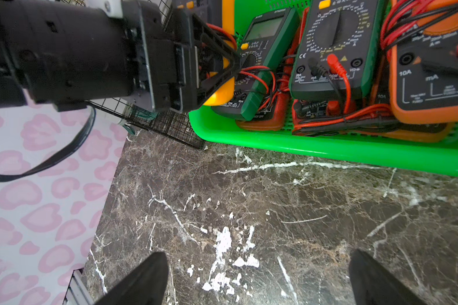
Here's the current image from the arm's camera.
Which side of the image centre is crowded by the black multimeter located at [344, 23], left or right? right
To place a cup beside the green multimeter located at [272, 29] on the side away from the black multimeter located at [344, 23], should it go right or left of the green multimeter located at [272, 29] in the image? left
